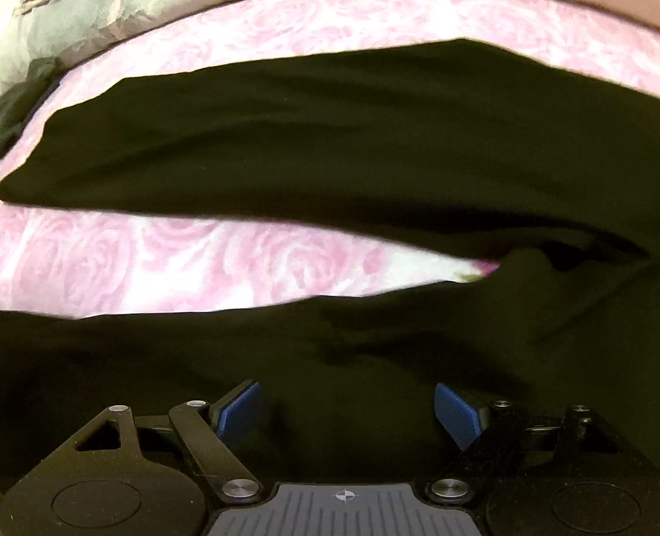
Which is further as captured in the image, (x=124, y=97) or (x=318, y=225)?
(x=124, y=97)

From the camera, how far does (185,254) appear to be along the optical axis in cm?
22.6

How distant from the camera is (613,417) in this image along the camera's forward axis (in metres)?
0.125

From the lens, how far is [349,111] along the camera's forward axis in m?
0.248

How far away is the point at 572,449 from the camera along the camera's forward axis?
0.191ft

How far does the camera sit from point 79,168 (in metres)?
0.291

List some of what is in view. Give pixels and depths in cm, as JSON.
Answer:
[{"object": "bedspread", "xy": [154, 266], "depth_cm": 22.6}]

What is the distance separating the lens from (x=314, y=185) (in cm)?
22.1

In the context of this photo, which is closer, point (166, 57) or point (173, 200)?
point (173, 200)

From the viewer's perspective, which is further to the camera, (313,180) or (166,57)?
(166,57)

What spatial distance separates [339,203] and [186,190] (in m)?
0.116

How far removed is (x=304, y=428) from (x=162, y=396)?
3.12 inches

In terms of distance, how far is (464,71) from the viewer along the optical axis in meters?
0.247

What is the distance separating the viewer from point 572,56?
0.259m

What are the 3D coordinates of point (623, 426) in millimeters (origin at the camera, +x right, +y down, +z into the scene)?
(150, 77, 121)

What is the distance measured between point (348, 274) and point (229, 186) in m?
0.107

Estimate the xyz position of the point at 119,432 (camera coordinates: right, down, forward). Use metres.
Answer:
(-0.054, 0.040, 0.072)

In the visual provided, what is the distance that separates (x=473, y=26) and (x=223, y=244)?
347 millimetres
